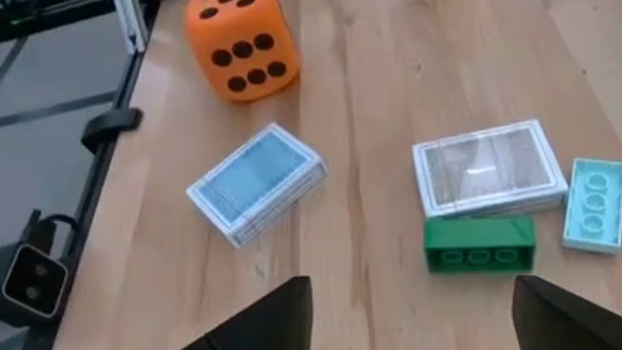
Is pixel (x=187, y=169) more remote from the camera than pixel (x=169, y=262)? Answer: Yes
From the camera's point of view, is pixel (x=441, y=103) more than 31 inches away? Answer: No
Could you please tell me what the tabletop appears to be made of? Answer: Light-coloured wood
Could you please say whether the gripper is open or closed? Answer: It is open
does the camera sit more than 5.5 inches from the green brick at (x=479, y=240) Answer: Yes
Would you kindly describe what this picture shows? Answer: A robot gripper is positioned over a wooden table holding two decks of cards, a green toy brick, a light blue toy brick and a large orange die with black dots.
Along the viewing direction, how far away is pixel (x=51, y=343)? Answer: 14.0 inches
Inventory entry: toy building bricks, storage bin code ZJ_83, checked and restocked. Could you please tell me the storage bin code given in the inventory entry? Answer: The storage bin code is ZJ_83.
